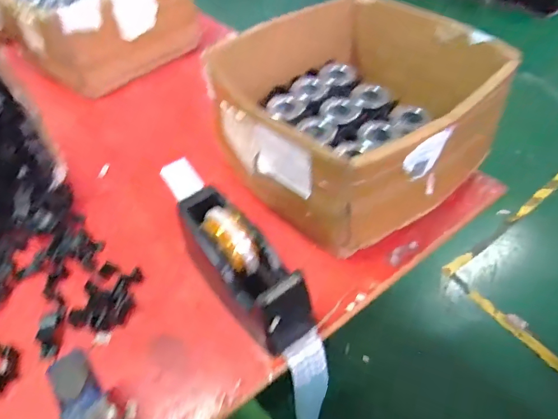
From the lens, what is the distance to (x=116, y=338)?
49.5cm

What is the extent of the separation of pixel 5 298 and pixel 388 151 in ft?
1.710

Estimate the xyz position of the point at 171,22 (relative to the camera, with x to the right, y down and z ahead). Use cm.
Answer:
(-23.4, -40.6, 88.8)

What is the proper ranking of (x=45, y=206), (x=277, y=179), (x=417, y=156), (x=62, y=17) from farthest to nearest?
(x=62, y=17)
(x=45, y=206)
(x=277, y=179)
(x=417, y=156)

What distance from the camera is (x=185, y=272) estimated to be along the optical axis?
0.570m

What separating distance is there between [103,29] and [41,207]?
0.398m

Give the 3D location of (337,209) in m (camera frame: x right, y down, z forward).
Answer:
(0.068, 0.000, 0.475)

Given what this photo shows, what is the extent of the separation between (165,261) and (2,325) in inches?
8.20

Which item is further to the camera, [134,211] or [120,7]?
[120,7]

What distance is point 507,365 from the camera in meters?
1.310

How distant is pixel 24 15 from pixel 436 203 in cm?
83.0

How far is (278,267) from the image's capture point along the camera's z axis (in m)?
0.473

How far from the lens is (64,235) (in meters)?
0.583

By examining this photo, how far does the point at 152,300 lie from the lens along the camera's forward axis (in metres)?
0.530

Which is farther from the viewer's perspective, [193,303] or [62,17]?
[62,17]

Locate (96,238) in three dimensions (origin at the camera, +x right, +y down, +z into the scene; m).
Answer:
(-0.265, 0.042, 0.598)

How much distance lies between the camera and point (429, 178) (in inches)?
20.13

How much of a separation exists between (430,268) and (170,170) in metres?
1.119

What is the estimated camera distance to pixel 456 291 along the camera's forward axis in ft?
4.641

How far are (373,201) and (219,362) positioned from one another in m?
0.257

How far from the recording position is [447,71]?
77.6 cm

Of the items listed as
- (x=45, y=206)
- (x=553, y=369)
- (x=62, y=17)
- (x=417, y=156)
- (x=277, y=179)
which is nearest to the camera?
(x=417, y=156)

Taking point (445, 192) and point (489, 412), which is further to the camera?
point (489, 412)
